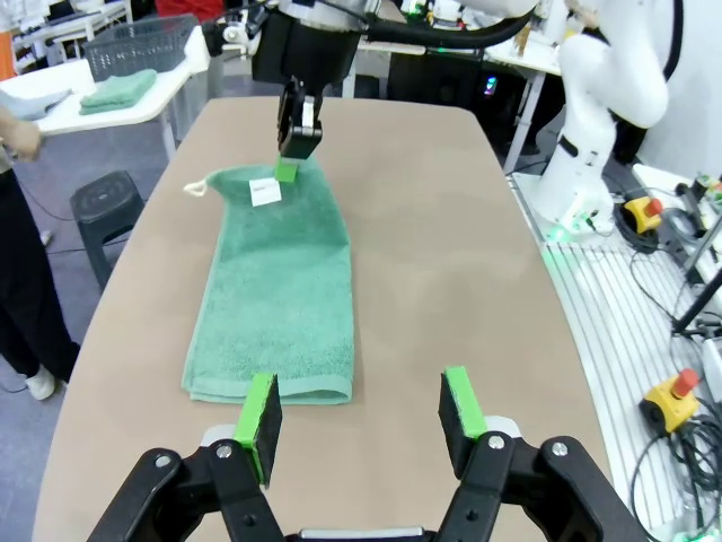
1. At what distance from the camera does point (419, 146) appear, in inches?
Somewhere near 28.9 inches.
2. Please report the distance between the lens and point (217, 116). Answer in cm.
About 77.4 centimeters.
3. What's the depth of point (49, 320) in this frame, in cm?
Approximately 91.0 centimeters.
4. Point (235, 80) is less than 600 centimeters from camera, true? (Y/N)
Y
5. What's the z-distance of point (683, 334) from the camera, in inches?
I'd estimate 24.7 inches.
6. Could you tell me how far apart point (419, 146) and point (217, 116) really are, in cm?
About 42.0 centimeters.
